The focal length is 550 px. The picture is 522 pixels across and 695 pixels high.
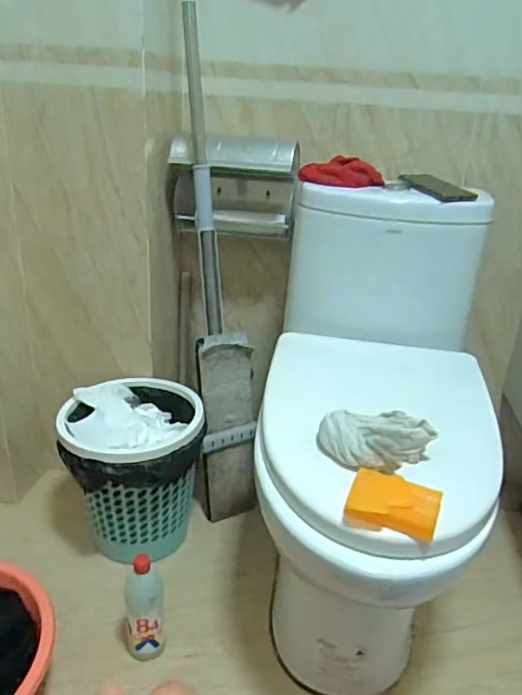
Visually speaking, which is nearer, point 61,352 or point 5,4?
point 5,4

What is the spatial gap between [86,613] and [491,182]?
1.091 metres

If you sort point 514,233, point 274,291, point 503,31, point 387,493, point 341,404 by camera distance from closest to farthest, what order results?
1. point 387,493
2. point 341,404
3. point 503,31
4. point 514,233
5. point 274,291

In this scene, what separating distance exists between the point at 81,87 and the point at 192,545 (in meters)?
0.889

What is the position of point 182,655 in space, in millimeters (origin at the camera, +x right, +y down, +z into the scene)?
(-132, 517, 915)

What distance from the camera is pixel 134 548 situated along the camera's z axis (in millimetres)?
1023

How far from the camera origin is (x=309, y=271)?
105.5 cm

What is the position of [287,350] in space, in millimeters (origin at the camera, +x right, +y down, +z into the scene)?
(47, 5, 959)

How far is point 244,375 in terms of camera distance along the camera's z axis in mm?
1120

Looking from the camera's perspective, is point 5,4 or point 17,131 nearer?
point 5,4

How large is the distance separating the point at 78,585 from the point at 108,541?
0.097 m

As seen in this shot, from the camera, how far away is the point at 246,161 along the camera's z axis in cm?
101.0

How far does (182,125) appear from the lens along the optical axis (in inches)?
42.29

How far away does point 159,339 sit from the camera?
1.155 meters

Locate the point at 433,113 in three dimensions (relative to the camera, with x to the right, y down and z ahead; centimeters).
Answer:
(31.9, -43.3, 100.7)

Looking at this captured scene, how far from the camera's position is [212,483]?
1143 millimetres

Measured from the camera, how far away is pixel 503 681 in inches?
36.22

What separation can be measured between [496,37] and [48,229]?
2.894ft

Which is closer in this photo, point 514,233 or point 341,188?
point 341,188

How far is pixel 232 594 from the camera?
1.010 m

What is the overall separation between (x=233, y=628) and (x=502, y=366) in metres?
0.777

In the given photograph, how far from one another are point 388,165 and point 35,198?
689 mm

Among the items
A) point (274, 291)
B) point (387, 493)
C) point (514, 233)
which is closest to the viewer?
point (387, 493)
